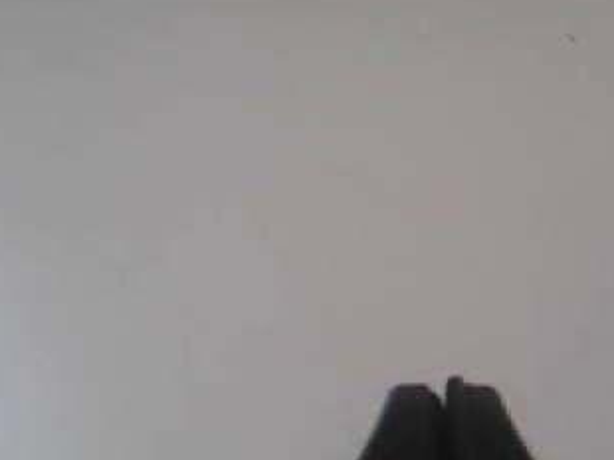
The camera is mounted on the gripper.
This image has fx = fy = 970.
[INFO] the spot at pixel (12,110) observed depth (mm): 422
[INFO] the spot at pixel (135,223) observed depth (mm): 360
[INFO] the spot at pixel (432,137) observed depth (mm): 373
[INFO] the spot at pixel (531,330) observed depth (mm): 297
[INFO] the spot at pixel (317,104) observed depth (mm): 399
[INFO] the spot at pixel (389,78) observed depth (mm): 406
